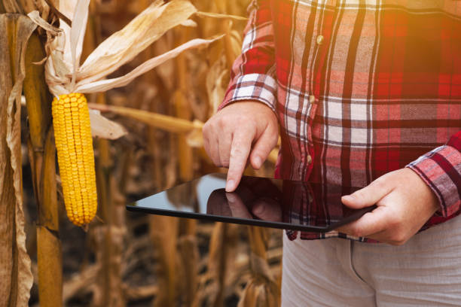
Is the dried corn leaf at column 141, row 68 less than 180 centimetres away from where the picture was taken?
yes
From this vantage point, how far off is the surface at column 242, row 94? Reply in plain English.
I'd say 100.9 centimetres.
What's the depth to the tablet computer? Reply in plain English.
I'd estimate 88.1 centimetres.
